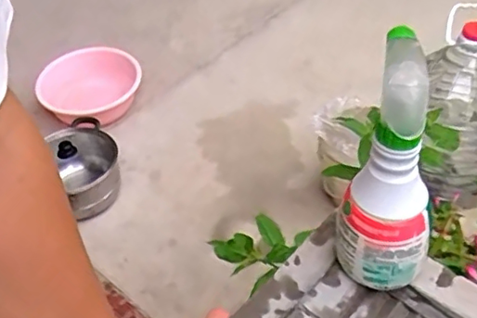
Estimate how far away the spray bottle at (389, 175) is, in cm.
46.7
